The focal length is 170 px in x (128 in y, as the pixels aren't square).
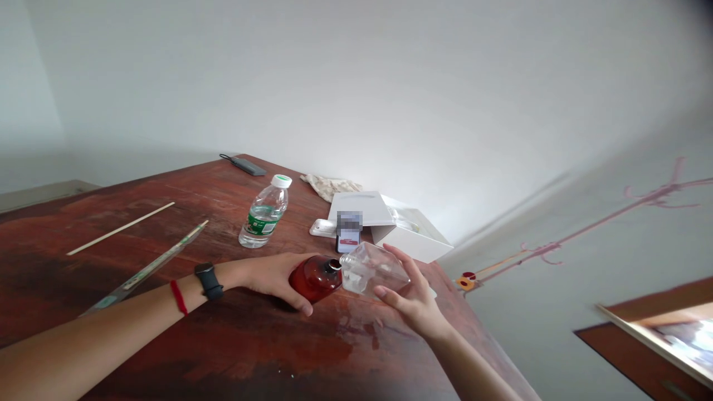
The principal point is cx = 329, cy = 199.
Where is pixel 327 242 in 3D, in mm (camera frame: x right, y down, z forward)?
(-6, 162, 493)

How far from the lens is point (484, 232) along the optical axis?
111.5 centimetres

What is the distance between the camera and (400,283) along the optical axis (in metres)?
0.23

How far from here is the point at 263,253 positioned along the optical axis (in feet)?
1.25

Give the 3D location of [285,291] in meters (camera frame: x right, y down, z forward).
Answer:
(-0.062, 0.171, 0.245)

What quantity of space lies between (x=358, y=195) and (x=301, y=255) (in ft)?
1.61

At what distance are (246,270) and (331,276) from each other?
126 mm

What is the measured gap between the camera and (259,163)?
821 millimetres

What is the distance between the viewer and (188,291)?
8.10 inches

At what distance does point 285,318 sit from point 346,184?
0.77 metres

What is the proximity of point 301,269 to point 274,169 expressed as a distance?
2.280 ft

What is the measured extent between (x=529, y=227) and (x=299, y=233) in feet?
4.45

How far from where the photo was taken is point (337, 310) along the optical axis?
325 millimetres

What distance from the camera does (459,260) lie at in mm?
1238

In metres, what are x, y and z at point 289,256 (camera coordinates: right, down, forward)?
(-0.068, 0.127, 0.292)

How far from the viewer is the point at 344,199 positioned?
0.70 metres

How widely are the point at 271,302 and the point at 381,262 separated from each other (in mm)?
205

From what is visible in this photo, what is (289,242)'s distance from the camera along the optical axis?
43.8 cm
